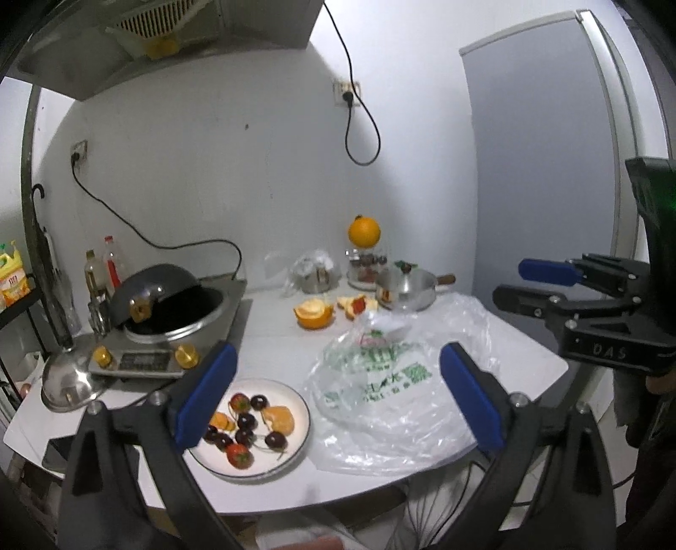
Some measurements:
Can you tell me which is farther away, the spot at pixel x=504, y=412 or the white table at pixel x=270, y=334?
white table at pixel x=270, y=334
The plate at pixel x=301, y=416 is how far from the camera? [meters] Leave out the unit.
0.318
How far does the spot at pixel x=447, y=307 lie from the point of view of this shot? [meters] Leave out the unit.
0.437
How far away from the viewer does the spot at pixel x=524, y=311 sit? [meters] Leave out the unit.
0.133
Checking: how far is the spot at pixel x=447, y=307 from the plate at pixel x=301, y=416? [meters] Leave out the unit.
0.309
